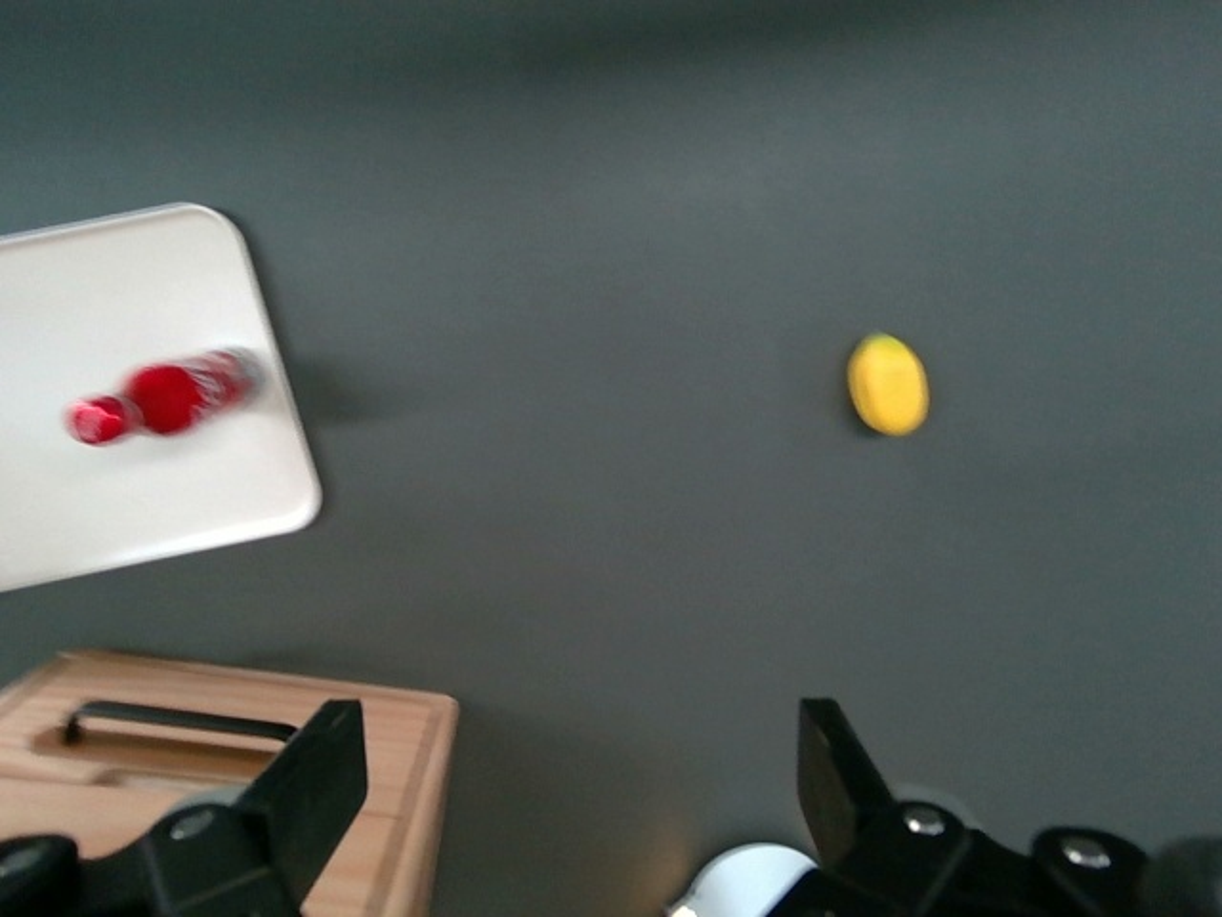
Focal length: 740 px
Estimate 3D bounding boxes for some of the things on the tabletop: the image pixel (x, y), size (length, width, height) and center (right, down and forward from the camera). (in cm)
- yellow lemon: [886, 381]; [8.3, 5.9, 4.2]; [23.3, -6.3, 62.3] cm

